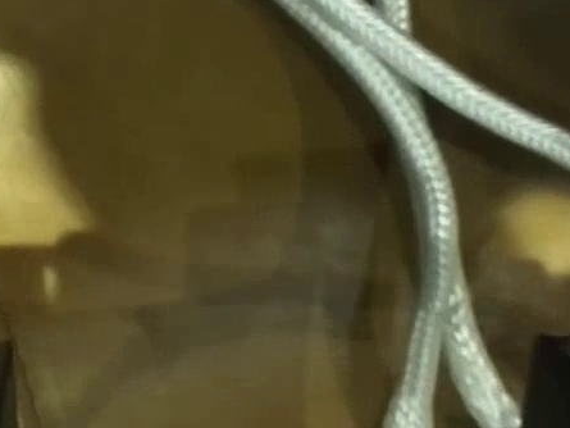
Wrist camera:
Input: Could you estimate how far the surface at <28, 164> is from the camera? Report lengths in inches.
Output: 7.3 in
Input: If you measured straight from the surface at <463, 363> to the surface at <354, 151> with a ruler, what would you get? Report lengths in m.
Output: 0.049 m
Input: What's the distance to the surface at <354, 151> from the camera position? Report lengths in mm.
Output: 194 mm
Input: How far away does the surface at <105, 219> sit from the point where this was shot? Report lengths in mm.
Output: 190 mm
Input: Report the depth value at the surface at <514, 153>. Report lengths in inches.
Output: 7.8 in
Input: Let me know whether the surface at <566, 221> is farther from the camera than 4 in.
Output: yes
